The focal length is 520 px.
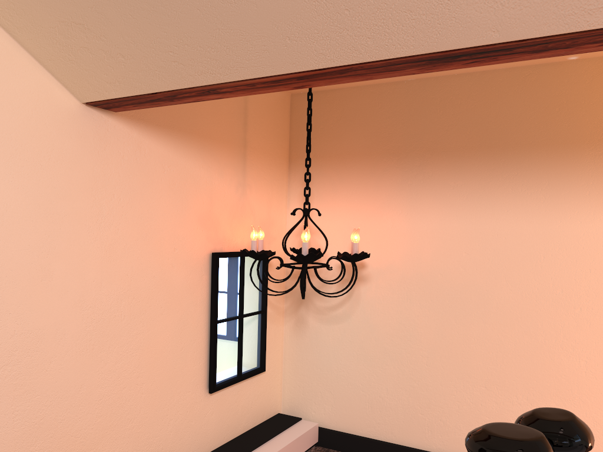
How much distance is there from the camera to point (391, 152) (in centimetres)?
261

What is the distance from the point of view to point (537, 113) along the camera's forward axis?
2.29 meters

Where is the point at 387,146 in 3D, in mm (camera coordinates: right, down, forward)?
(430, -502, 2619)

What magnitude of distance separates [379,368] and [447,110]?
1.32 meters

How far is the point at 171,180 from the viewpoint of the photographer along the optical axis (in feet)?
6.84

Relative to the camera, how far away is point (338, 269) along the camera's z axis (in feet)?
9.02

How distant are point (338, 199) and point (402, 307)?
65 centimetres

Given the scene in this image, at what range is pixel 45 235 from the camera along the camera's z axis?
1.61 meters

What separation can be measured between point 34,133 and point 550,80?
6.72 feet

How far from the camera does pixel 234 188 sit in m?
2.46

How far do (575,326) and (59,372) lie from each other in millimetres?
2024

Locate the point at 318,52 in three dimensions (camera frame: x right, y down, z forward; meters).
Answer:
(0.04, -0.47, 1.25)

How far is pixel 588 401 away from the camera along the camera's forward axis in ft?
7.28

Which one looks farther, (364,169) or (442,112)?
(364,169)

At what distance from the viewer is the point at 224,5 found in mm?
1207

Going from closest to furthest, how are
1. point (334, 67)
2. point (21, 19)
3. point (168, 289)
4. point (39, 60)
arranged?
point (334, 67), point (21, 19), point (39, 60), point (168, 289)

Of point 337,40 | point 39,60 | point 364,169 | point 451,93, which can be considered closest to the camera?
point 337,40

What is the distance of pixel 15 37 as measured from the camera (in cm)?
151

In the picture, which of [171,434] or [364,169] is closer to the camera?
[171,434]

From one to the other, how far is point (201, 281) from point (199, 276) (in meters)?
0.03

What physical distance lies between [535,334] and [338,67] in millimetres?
1619

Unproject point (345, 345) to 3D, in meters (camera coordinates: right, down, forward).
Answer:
(0.23, 0.52, 2.75)
